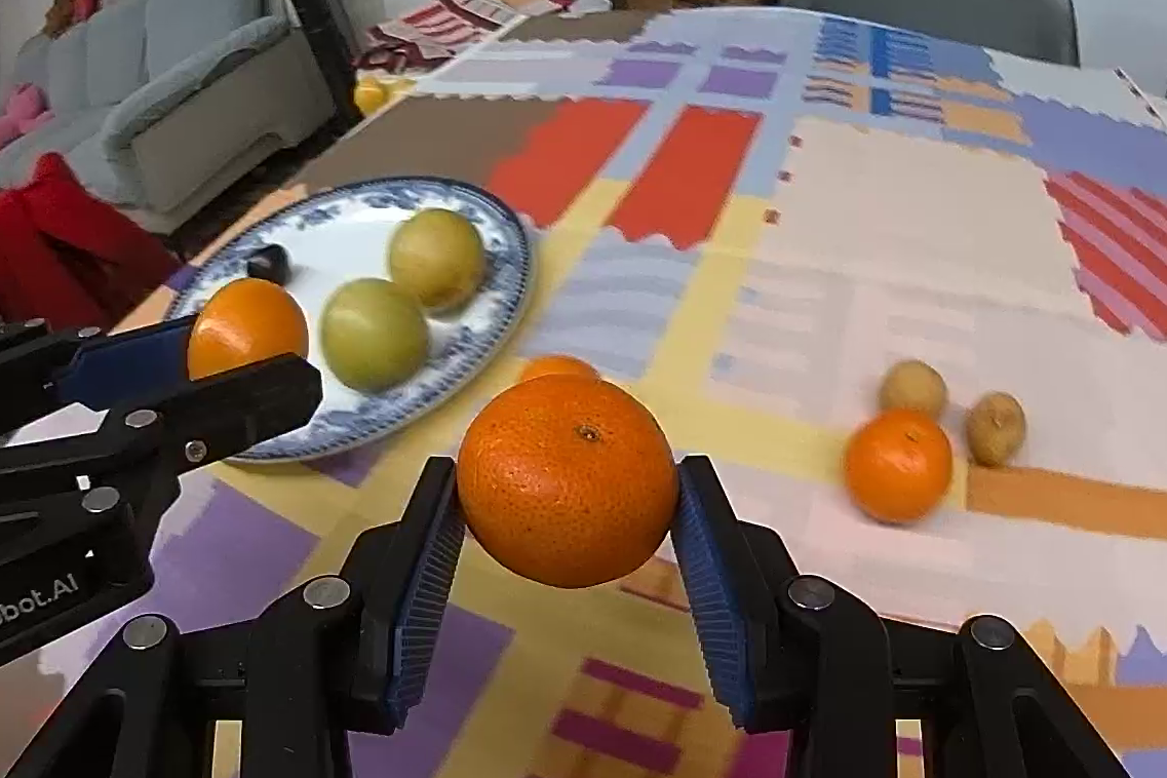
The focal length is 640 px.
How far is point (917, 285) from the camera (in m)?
0.282
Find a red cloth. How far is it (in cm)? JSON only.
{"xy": [57, 257], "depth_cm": 44.4}
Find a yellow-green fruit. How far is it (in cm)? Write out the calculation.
Position in the image: (372, 331)
Edges: (351, 281), (392, 385)
Size in pixels = √((392 − 351)² + (385 − 281)²) = 112 px
Physical size ≈ 4.7 cm
Distance = focal length × physical size ÷ size in pixels = 640 × 4.7 ÷ 112 = 26.9 cm
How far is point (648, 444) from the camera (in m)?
0.107
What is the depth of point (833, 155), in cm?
38.5
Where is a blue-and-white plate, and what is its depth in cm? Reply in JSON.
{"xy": [338, 233], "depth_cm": 37.3}
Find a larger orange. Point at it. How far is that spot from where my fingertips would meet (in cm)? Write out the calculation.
Where the fingertips would meet: pixel (573, 479), depth ≈ 12.9 cm
Larger orange: pixel (566, 474), depth ≈ 9.9 cm
Forward = object depth − fingertip depth = 9.9 − 12.9 = -3.0 cm
Right of the fingertips ≈ -0.1 cm
Down from the fingertips ≈ -0.9 cm
Distance = √(forward² + right² + down²) = √((-3.0)² + (-0.1)² + (-0.9)²) = 3.1 cm
